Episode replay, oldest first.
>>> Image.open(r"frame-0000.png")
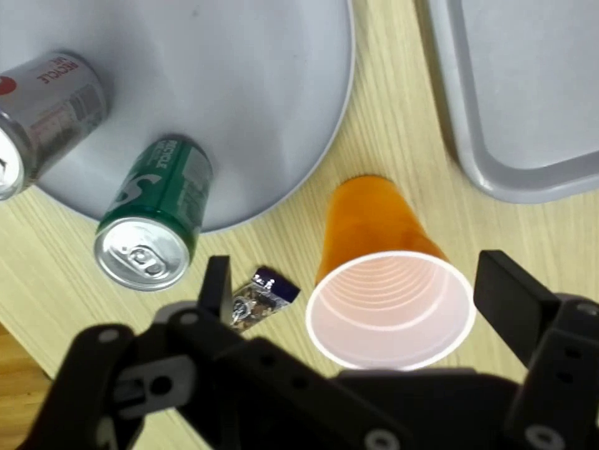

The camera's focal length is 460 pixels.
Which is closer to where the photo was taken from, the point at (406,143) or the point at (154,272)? The point at (154,272).
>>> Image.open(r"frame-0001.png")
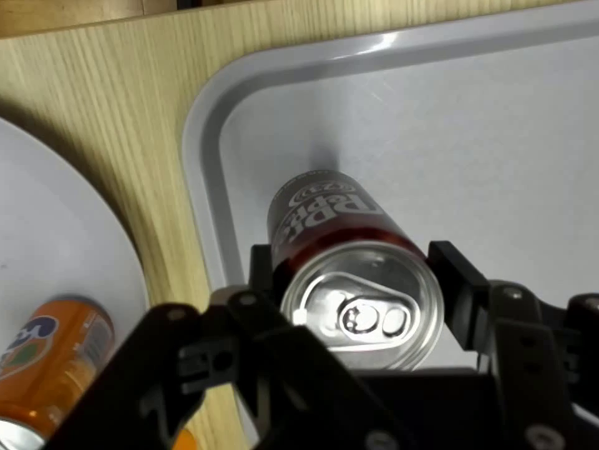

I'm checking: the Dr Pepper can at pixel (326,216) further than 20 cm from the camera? No.
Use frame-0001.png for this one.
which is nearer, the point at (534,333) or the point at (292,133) The point at (534,333).
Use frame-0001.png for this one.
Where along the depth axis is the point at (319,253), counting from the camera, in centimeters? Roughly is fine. 15 cm.
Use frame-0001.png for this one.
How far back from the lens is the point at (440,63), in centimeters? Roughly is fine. 26 cm.
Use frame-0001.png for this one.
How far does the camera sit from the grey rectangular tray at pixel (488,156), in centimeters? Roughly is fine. 28 cm.
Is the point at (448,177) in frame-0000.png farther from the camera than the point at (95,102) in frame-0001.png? Yes.
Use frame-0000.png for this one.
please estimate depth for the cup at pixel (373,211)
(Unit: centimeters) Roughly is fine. 29 cm.
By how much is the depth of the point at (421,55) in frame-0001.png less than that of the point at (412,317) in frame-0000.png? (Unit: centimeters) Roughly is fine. 5 cm.
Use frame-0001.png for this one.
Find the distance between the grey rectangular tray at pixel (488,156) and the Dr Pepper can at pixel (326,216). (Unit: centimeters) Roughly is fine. 16 cm.
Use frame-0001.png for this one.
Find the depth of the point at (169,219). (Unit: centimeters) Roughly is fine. 28 cm.
